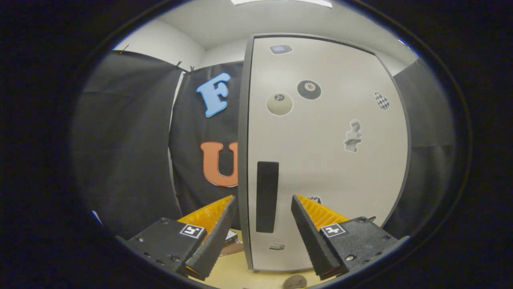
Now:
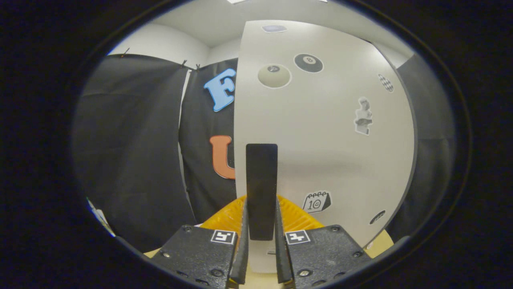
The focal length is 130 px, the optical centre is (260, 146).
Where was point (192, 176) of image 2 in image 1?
[182, 181]
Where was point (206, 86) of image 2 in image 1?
[199, 89]
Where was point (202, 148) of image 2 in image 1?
[193, 154]
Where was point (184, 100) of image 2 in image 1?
[176, 103]
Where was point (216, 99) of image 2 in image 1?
[209, 104]
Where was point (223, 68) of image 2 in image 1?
[217, 72]
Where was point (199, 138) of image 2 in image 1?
[190, 143]
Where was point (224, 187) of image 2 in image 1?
[215, 194]
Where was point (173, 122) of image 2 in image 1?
[164, 125]
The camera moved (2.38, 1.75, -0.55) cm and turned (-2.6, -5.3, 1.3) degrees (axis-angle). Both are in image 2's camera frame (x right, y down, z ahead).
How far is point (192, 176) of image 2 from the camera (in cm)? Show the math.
In image 1: (182, 181)
Lens distortion: too large to triangulate
Depth by eye ≈ 95.7 cm
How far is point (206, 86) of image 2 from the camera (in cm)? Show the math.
In image 1: (199, 89)
Lens distortion: too large to triangulate
Depth by eye ≈ 96.4 cm
